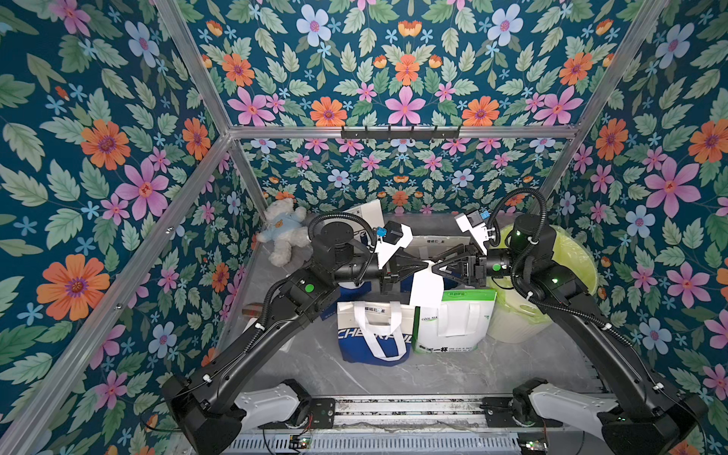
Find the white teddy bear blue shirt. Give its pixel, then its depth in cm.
(283, 226), 107.1 cm
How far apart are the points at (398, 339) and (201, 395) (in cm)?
42.4
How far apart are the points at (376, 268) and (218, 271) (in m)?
0.69
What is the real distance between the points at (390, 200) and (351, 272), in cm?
72.7
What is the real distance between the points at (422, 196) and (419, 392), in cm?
74.2
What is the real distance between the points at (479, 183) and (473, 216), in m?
0.67
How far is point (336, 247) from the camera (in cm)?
46.2
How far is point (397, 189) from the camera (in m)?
1.16
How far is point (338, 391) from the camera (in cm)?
79.6
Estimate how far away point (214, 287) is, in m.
0.92
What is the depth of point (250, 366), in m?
0.42
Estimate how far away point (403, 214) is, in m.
1.26
